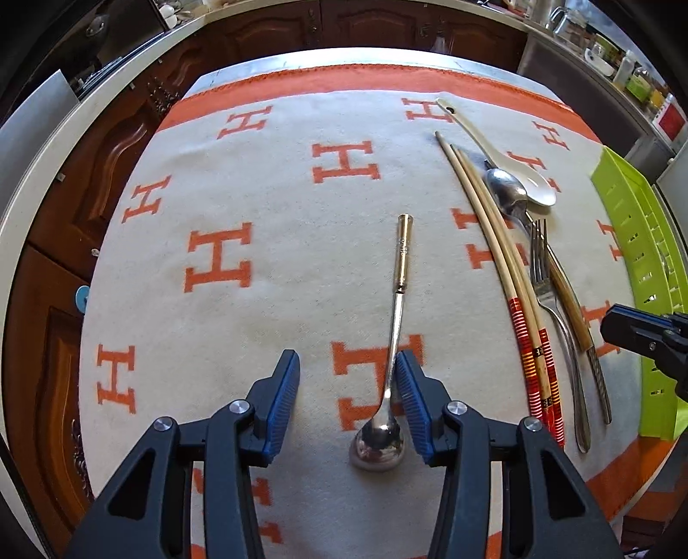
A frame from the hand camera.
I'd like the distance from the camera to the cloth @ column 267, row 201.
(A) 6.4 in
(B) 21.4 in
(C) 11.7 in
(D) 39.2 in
A
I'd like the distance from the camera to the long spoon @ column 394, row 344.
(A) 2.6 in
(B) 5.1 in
B
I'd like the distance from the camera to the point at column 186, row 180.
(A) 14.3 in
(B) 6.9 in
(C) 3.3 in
B
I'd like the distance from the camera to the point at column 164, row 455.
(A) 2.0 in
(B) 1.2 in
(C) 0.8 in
A
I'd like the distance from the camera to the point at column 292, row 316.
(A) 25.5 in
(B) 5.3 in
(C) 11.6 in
B
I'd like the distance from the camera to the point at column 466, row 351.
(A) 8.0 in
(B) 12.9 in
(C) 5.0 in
C
